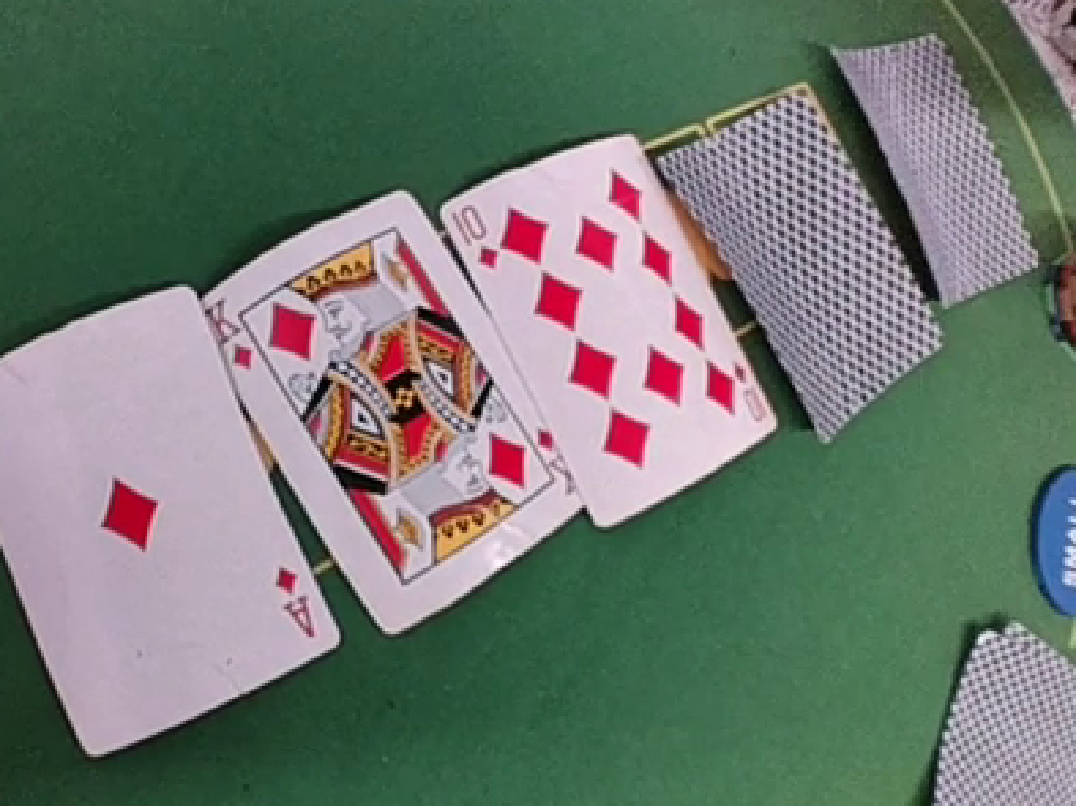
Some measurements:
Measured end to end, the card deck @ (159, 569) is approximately 8cm.
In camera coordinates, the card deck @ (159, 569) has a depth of 18cm.
